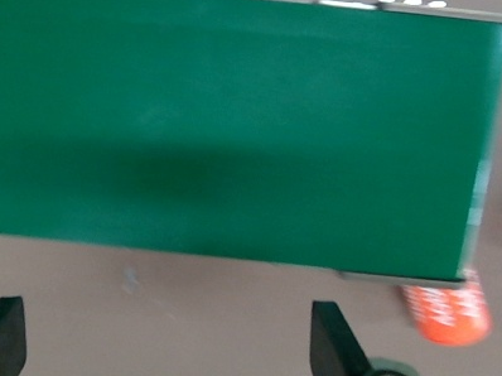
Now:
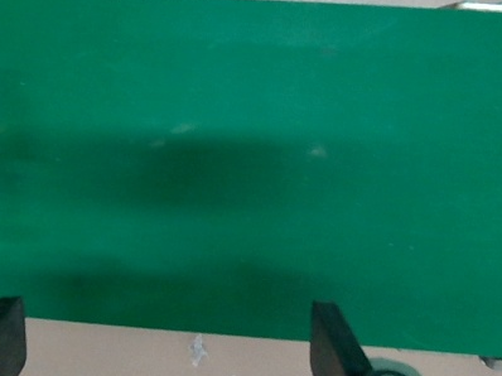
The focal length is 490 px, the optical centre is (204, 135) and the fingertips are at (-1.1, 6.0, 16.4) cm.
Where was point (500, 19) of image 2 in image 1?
[348, 14]
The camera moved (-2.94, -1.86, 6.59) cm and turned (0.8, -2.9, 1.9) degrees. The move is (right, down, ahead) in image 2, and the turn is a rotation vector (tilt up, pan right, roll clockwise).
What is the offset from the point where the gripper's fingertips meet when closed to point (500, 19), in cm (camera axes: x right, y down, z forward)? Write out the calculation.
In image 1: (348, 14)
Lens distortion: small
With the camera's turn undone = (348, 14) rotated by (-0.8, 2.9, -1.9) degrees = (371, 14)
Parallax in x = 371 − 500 = -129 px
Pixels from centre = 371 − 204 = 167 px
Depth = (focal length × move right − pixels from centre × move ahead) ÷ parallax = (490 × (-2.94) − 167 × 6.59) ÷ (-129) = (-1440.6 − 1100.53) ÷ (-129) = -2541.13 ÷ (-129) = 19.7 cm
Right of the camera = (x − centre x) × depth ÷ focal length = (500 − 204) × 19.7 ÷ 490 = 11.9 cm
Down from the camera = (y − centre y) × depth ÷ focal length = (19 − 135) × 19.7 ÷ 490 = -4.7 cm
From the fingertips = (right, down, depth) − fingertips = (11.9, -4.7, 19.7) − (-1.1, 6.0, 16.4) = (13.0, -10.7, 3.3) cm
Between the fingers? no
